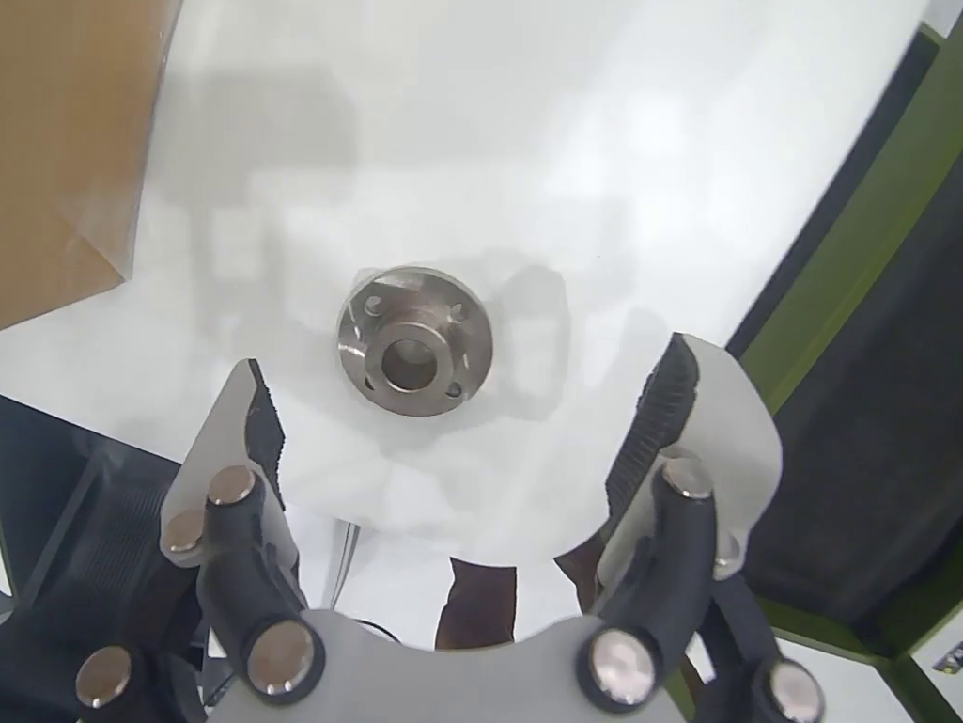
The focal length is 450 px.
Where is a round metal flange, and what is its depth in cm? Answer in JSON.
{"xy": [413, 334], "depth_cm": 15.1}
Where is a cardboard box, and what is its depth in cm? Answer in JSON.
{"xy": [4, 220], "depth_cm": 10.9}
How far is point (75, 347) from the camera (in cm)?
18.3
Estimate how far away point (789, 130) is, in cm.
13.3
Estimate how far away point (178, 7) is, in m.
0.134
